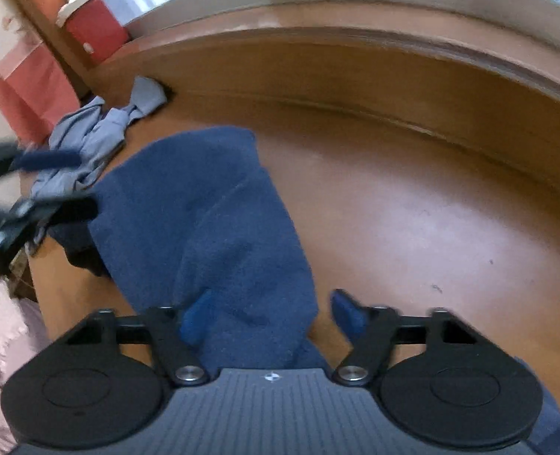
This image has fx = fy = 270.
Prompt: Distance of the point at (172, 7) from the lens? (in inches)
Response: 15.7 inches

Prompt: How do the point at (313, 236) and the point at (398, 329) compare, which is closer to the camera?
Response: the point at (398, 329)

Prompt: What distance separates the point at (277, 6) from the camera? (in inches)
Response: 11.4 inches

